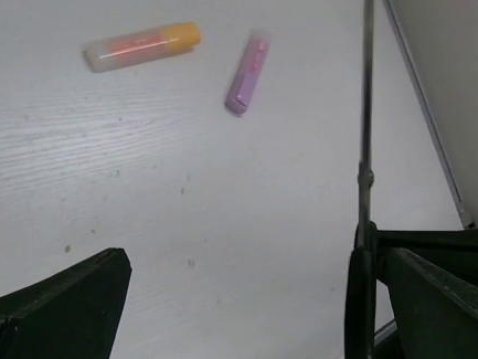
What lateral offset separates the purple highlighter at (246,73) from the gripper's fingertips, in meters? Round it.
0.02 meters to the left, more or less.
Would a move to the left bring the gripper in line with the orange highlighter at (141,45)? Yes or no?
yes
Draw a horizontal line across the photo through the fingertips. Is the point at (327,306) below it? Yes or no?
Yes.
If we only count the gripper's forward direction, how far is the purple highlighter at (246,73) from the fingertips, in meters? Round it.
It's 0.33 meters.
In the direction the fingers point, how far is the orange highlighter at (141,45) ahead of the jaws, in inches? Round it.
I'd say 12 inches.
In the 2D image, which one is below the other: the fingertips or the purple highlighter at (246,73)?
In the 2D image, the fingertips are below the purple highlighter at (246,73).
